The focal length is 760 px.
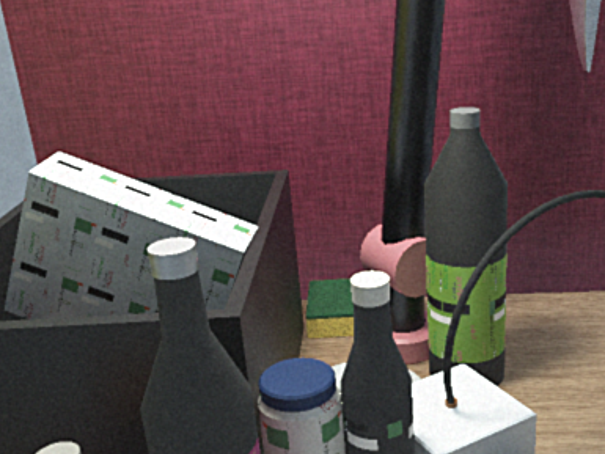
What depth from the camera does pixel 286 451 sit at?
1.959ft

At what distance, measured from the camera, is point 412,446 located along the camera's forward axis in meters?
0.625

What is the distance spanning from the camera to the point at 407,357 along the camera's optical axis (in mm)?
894

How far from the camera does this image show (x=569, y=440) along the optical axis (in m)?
0.732

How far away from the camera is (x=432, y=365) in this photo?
2.793 feet

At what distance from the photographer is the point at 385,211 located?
873 mm

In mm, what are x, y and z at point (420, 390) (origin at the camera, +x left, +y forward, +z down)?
(-114, 718, 158)

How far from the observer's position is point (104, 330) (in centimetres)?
58.5

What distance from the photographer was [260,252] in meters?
0.693

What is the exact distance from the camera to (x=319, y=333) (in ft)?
3.226

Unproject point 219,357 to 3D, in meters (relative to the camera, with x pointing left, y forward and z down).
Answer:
(0.055, 0.512, 0.088)
